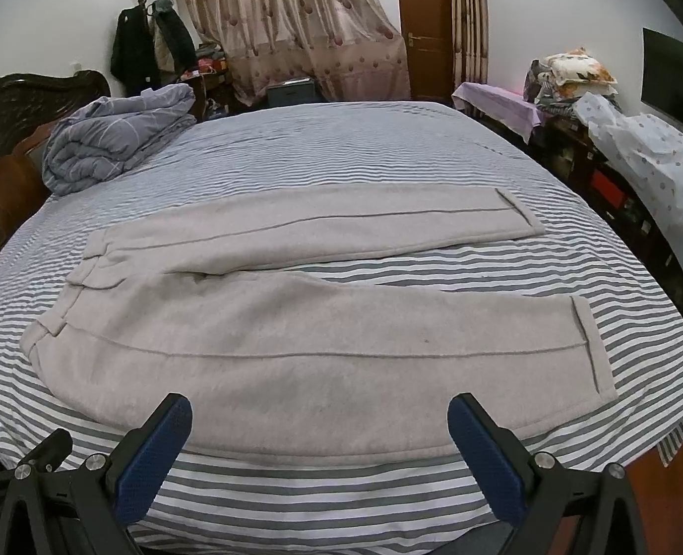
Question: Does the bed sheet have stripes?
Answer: Yes, it does.

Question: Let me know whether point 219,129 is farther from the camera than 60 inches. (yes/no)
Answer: no

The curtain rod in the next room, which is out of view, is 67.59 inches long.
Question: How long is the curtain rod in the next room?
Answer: 67.59 inches

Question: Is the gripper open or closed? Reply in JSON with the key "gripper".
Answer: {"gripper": "open"}

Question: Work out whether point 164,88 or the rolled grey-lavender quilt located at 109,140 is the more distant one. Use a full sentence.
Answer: Out of point 164,88 and the rolled grey-lavender quilt located at 109,140, the one further from the camera is point 164,88.

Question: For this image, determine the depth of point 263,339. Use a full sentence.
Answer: Looking through the camera, point 263,339 is about 12.0 inches away.

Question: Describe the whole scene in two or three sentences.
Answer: A pair of light beige-grey trousers is laid out flat on a bed with a striped sheet, and a bundled quilt sits near the carved headboard. Patterned curtains, hanging clothes and a wooden door are at the back of the room, with piles of cloth on furniture to the right. Two dark gripper fingers with blue pads reach in from the bottom of the view.

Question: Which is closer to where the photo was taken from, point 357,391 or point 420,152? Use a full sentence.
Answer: Of point 420,152 and point 357,391, the one nearer the lens is point 357,391.

